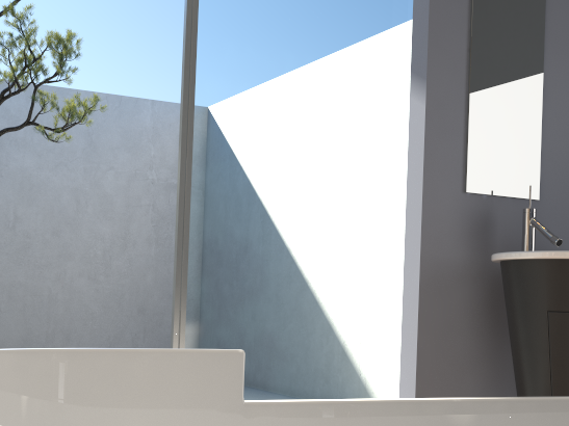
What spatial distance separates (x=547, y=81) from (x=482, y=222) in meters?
0.65

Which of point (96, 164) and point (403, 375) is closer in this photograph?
point (403, 375)

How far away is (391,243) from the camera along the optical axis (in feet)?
11.2

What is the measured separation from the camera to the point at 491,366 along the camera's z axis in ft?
11.4

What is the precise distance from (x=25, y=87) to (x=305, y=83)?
7.19ft

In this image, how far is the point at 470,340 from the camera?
3.43 metres

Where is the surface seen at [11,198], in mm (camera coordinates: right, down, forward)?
(-2550, -132, 8532)

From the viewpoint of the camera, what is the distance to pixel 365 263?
3369 mm

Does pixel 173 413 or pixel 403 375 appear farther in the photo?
pixel 403 375

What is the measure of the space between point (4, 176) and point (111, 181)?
3.41 ft

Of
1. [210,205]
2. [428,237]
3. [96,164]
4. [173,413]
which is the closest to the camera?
[173,413]

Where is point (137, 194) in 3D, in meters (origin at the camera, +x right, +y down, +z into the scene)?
(-1.46, -0.18, 9.12)

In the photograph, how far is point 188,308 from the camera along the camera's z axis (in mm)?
3029

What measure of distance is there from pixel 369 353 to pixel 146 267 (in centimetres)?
601

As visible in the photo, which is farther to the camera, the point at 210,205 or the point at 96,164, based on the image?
the point at 96,164

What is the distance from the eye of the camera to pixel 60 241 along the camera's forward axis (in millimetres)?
8721

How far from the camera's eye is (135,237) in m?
9.08

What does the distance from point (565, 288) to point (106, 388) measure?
6.84ft

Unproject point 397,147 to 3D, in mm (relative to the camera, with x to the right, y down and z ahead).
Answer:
(419, -242, 3468)

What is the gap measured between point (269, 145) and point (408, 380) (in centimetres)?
99

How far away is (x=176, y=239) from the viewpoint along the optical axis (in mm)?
3023

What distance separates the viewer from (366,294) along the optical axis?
3362 mm

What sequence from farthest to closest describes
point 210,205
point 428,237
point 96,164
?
point 96,164, point 428,237, point 210,205
